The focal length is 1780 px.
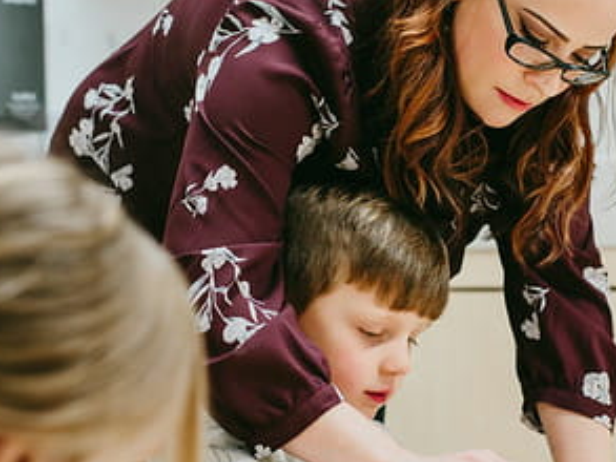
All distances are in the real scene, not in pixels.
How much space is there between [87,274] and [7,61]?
2256mm

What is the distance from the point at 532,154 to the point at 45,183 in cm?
99

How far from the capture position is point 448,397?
9.58 feet

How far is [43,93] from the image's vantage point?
9.58 ft

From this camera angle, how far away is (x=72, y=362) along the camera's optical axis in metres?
0.63

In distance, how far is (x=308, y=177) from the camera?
1517 mm

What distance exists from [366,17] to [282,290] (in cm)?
28

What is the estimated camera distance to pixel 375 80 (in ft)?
4.88

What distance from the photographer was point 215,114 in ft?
4.55

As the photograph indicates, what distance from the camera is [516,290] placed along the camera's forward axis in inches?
64.5

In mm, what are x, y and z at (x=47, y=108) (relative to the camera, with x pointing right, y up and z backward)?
(-434, 206, -3007)

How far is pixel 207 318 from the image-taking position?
51.2 inches

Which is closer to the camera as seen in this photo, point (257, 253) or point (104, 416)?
point (104, 416)

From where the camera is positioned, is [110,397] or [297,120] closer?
[110,397]

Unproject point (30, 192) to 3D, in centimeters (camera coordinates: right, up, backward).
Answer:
(-10, 1, -65)

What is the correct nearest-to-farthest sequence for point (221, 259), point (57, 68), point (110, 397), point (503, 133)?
1. point (110, 397)
2. point (221, 259)
3. point (503, 133)
4. point (57, 68)

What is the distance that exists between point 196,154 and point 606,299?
18.2 inches

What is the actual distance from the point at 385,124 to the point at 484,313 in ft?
4.57

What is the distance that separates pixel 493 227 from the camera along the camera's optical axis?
1650mm

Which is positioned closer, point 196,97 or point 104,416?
point 104,416

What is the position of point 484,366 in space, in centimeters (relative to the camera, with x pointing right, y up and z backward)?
(29, -22, -287)

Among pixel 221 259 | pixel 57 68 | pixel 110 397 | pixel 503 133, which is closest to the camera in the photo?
pixel 110 397

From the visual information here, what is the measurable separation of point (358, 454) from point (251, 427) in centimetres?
8
